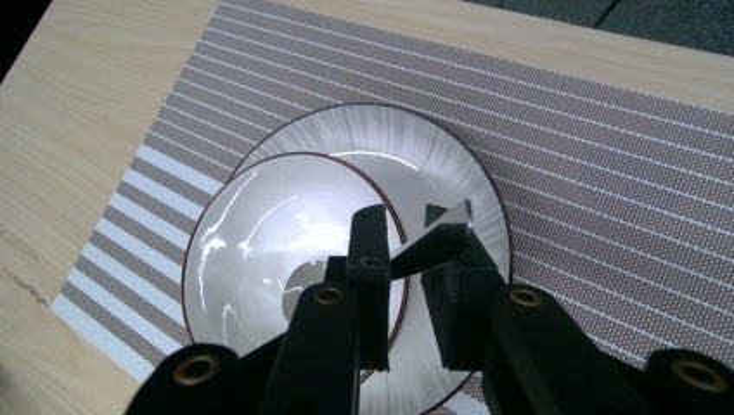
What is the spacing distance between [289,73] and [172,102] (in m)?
0.109

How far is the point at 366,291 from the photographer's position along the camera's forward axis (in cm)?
7.9

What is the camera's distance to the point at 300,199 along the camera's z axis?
20.1cm

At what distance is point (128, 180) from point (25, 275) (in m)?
0.123

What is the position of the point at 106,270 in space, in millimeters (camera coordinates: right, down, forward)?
(-205, 50, 294)

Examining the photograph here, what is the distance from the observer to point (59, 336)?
0.292m

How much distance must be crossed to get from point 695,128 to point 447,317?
0.216m

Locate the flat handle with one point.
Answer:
[428, 241]

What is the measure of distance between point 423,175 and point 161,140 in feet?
0.726

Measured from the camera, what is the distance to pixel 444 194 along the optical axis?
226 mm

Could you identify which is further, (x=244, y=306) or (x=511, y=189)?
(x=511, y=189)

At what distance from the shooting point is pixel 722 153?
0.654ft

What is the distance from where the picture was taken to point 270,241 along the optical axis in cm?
21.1

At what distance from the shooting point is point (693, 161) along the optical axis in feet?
0.663

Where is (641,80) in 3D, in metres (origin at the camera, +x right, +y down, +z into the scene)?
(0.162, -0.075, 0.219)

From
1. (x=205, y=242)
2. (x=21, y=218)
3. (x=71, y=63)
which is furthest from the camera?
(x=71, y=63)

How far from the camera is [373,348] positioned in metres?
0.081

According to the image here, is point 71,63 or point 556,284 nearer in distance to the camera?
point 556,284
